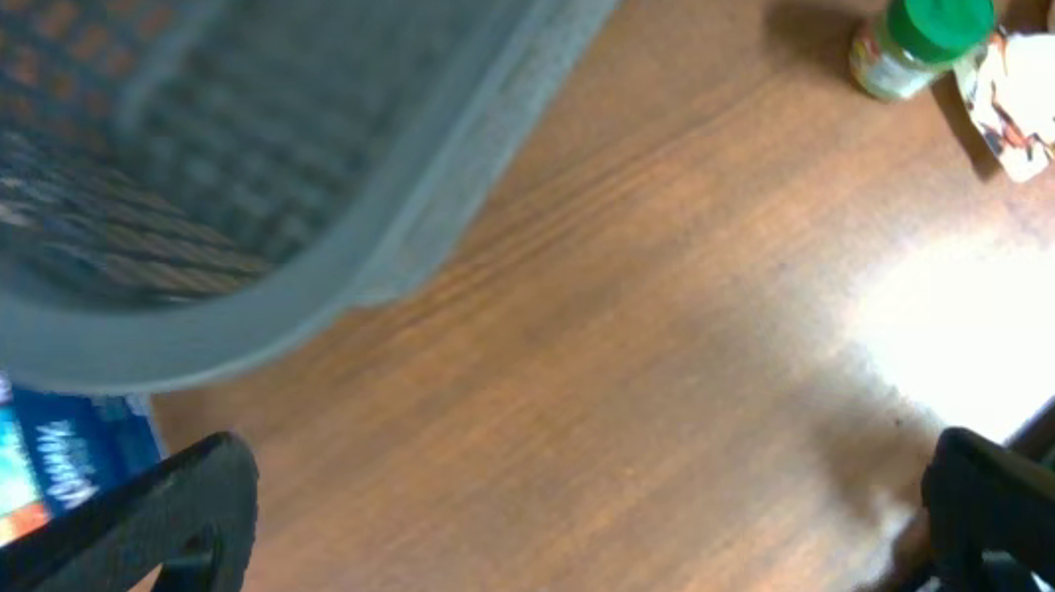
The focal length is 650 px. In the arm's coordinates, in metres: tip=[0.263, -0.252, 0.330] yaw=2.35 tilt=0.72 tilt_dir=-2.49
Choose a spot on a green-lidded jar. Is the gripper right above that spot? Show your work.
Green-lidded jar: at (937, 20)
Spot straight below the gripper: (552, 421)
Gap right in the picture: about 0.244 m
Gap up in the picture: about 0.261 m
Picture right, in the arm's axes = (cos(yaw), sin(yaw)) = (cos(2.35), sin(2.35)) = (-0.703, 0.711)
Picture up, in the arm's axes = (-sin(yaw), cos(yaw)) = (-0.711, -0.703)
Move = gap right * picture right + gap up * picture up = 0.244 * (-0.703, 0.711) + 0.261 * (-0.711, -0.703) = (-0.357, -0.010) m
Target = tip + move = (0.263, -0.252) + (-0.357, -0.010) = (-0.094, -0.262) m
Distance to move = sqrt((-0.357)^2 + (-0.010)^2) = 0.357 m
Lined up (within 0.02 m)? 0.357 >= 0.02, so no
